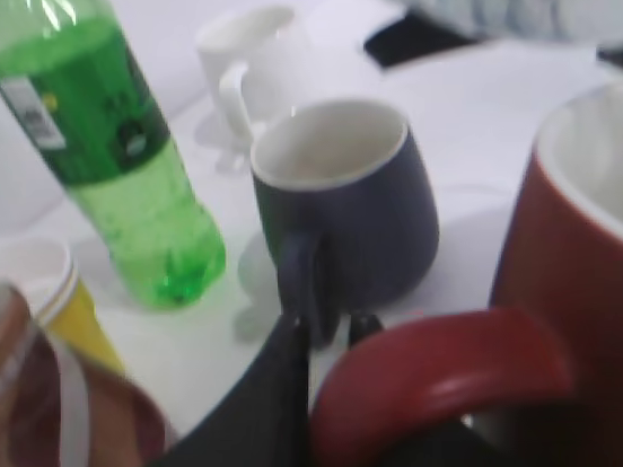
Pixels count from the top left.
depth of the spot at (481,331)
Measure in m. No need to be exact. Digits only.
0.07
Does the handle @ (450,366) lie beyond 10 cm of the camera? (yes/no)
no
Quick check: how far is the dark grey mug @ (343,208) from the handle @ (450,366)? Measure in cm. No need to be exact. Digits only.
17
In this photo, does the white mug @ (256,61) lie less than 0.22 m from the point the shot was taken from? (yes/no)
no
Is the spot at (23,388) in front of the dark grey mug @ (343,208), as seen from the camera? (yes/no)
yes
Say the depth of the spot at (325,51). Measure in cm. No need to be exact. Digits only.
55
